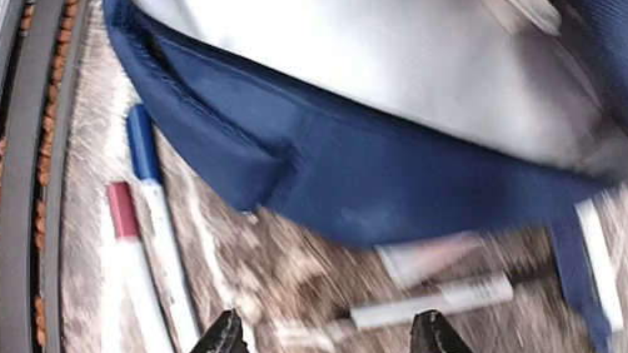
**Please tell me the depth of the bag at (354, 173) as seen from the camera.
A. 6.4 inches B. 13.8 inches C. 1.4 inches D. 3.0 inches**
A.

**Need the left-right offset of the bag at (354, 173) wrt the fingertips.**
Right: 0.3 inches

